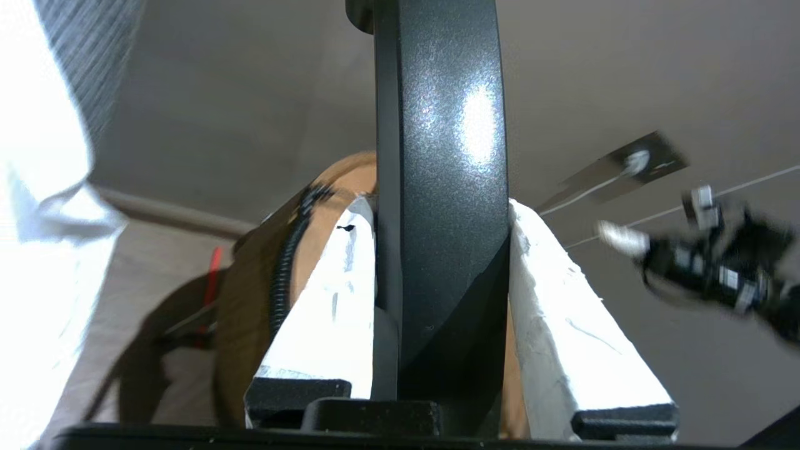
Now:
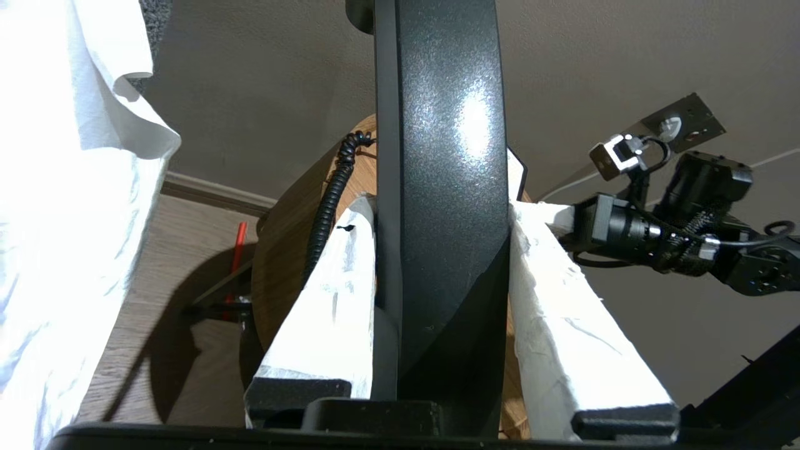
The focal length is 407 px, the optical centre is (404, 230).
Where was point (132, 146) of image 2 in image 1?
[75, 230]
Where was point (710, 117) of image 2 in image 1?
[675, 151]
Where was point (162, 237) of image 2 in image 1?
[132, 265]
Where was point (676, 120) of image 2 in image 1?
[642, 154]
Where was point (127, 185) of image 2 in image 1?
[68, 271]
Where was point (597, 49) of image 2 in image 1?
[562, 91]
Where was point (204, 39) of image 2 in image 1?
[171, 81]
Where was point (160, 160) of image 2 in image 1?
[109, 236]
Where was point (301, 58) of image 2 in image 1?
[270, 98]
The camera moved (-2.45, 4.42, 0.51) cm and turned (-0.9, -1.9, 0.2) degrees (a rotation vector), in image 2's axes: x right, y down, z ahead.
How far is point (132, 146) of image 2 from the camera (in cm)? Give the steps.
Same point in image 1: (75, 230)
Lens distortion: small
Without the rotation = (75, 230) rotated by (0.9, 1.9, -0.2) degrees = (97, 225)
Parallax in y = 225 − 146 = 79 px
Pixels from centre = 225 − 230 = -5 px
Depth = (focal length × move down − pixels from centre × move ahead) / parallax = (407 × 4.42 − (-5) × 0.51) / 79 = (1798.94 − (-2.55)) / 79 = 1801.49 / 79 = 22.8 cm
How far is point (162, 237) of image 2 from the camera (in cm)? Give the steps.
Same point in image 1: (132, 265)
Lens distortion: small
Without the rotation = (132, 265) rotated by (0.9, 1.9, -0.2) degrees = (152, 259)
Parallax in y = 259 − 237 = 22 px
Pixels from centre = 259 − 230 = 29 px
Depth = (focal length × move down − pixels from centre × move ahead) / parallax = (407 × 4.42 − 29 × 0.51) / 22 = (1798.94 − 14.79) / 22 = 1784.15 / 22 = 81.1 cm
